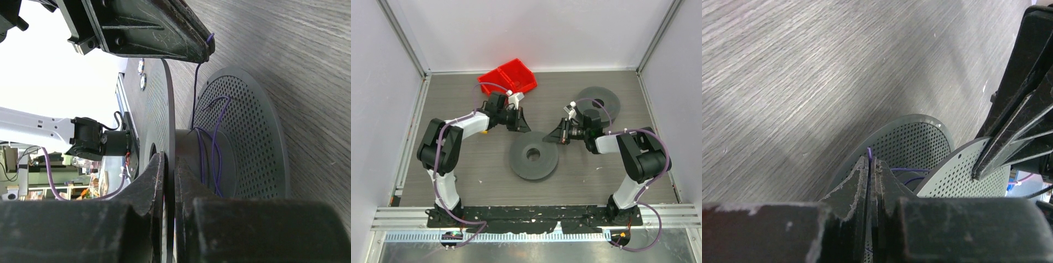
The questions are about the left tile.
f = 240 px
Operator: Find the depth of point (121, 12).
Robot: 0.169 meters
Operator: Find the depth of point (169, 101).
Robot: 0.135 meters
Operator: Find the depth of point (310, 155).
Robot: 0.161 meters
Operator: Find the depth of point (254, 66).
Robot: 0.215 meters
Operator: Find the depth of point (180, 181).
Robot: 0.097 meters
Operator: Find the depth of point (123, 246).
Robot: 0.035 meters
